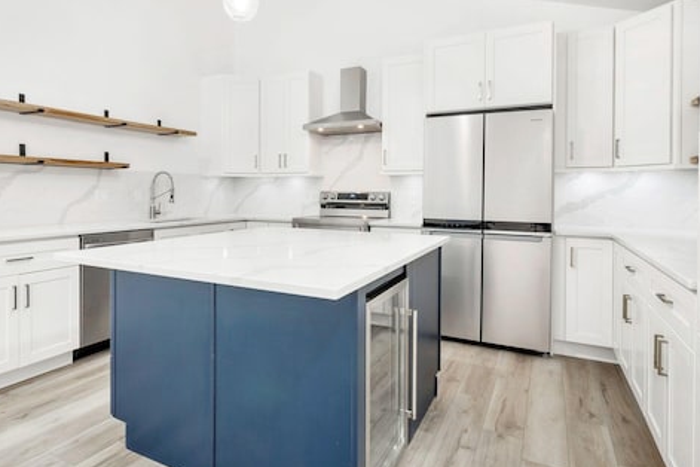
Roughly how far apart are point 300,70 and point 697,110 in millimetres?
3530

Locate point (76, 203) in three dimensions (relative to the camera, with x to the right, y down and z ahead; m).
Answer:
(-2.32, -0.26, 3.57)

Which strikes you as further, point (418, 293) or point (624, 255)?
point (624, 255)

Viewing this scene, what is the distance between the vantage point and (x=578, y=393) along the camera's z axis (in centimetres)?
296

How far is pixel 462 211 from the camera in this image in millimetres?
3705

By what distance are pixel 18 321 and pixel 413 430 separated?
2.42 meters

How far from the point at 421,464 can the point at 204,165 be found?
12.8ft

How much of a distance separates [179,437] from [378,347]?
0.95m

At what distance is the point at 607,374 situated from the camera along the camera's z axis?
331 cm

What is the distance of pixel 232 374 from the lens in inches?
68.8

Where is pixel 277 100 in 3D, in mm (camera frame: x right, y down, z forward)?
(-806, -1454, 4750)

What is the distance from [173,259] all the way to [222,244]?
0.47 meters

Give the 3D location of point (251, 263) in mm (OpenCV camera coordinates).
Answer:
(-385, 115, 1711)

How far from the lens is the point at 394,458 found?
2.06 metres

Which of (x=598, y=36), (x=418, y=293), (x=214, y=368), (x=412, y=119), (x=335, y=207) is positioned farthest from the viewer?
(x=335, y=207)

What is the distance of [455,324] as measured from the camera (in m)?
3.79

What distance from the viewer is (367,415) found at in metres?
1.65

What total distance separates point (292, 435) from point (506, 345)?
2.45 meters

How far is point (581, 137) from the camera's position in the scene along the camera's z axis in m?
3.62

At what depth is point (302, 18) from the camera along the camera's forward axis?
4964mm

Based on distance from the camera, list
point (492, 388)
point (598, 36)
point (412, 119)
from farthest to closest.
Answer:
point (412, 119)
point (598, 36)
point (492, 388)

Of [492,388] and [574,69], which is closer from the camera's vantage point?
[492,388]

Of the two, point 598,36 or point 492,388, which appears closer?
point 492,388
